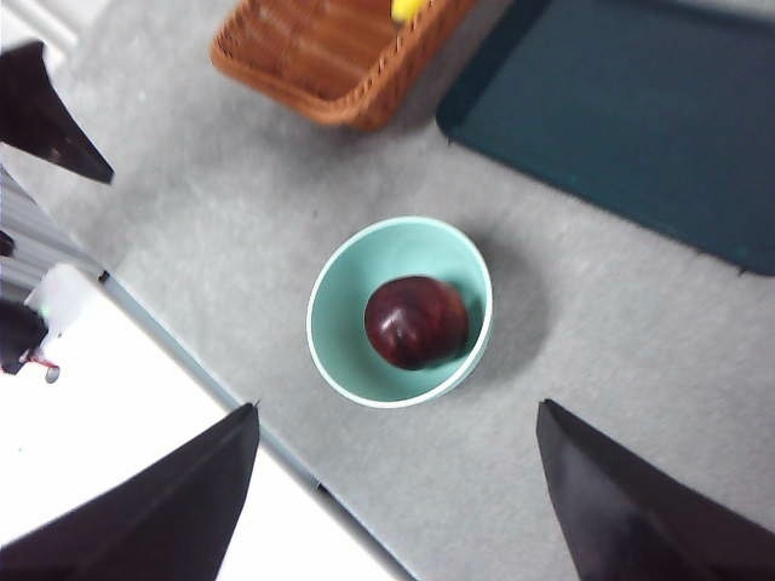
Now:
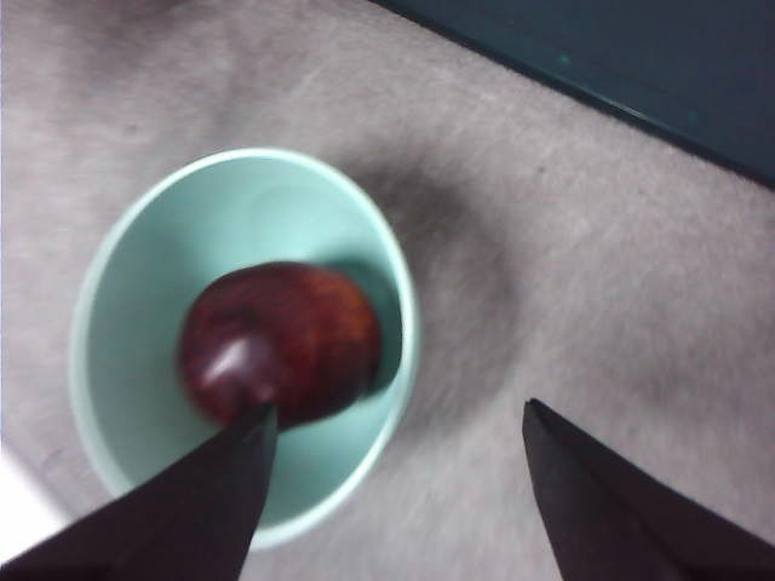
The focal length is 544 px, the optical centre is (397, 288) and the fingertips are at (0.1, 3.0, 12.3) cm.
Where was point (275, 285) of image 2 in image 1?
[418, 283]
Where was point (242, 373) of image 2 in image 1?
[401, 324]
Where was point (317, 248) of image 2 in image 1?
[432, 275]
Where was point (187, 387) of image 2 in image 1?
[368, 334]
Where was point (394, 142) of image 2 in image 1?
[476, 221]
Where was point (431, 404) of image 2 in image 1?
[497, 363]
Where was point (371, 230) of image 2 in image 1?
[467, 262]
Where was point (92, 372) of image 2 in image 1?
[315, 330]
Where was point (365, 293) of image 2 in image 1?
[460, 297]
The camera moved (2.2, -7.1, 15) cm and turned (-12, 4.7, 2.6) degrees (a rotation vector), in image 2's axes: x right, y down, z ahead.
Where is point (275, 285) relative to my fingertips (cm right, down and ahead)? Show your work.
Same point in image 1: (418, 283)
Lens distortion: small
With the camera's turn undone = (418, 283) rotated by (12, -4.7, -2.6) degrees = (370, 167)
Shift in y = 167 − 285 = -118 px
Pixels from centre = 167 − 288 = -121 px
Depth = (focal length × move down − pixels from centre × move ahead) ÷ shift = (544 × (-7.1) − (-121) × 15) ÷ (-118) = (-3862.4 − (-1815)) ÷ (-118) = -2047.4 ÷ (-118) = 17.4 cm
Right of the camera = (x − centre x) × depth ÷ focal length = (275 − 397) × 17.4 ÷ 544 = -3.9 cm
Down from the camera = (y − centre y) × depth ÷ focal length = (285 − 288) × 17.4 ÷ 544 = -0.1 cm
Offset = (right, down, depth) − fingertips = (-3.9, -0.1, 17.4) − (0.1, 3.0, 12.3) = (-4.0, -3.1, 5.1) cm
Between the fingers? no
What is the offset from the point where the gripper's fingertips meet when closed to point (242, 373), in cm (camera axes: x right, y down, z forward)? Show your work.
Same point in image 1: (401, 324)
Lens distortion: small
With the camera's turn undone = (401, 324) rotated by (12, -4.7, -2.6) degrees = (355, 210)
Shift in y = 210 − 373 = -163 px
Pixels from centre = 210 − 288 = -78 px
Depth = (focal length × move down − pixels from centre × move ahead) ÷ shift = (544 × (-7.1) − (-78) × 15) ÷ (-163) = (-3862.4 − (-1170)) ÷ (-163) = -2692.4 ÷ (-163) = 16.5 cm
Right of the camera = (x − centre x) × depth ÷ focal length = (242 − 397) × 16.5 ÷ 544 = -4.7 cm
Down from the camera = (y − centre y) × depth ÷ focal length = (373 − 288) × 16.5 ÷ 544 = 2.6 cm
Offset = (right, down, depth) − fingertips = (-4.7, 2.6, 16.5) − (0.1, 3.0, 12.3) = (-4.8, -0.4, 4.2) cm
Between the fingers? no
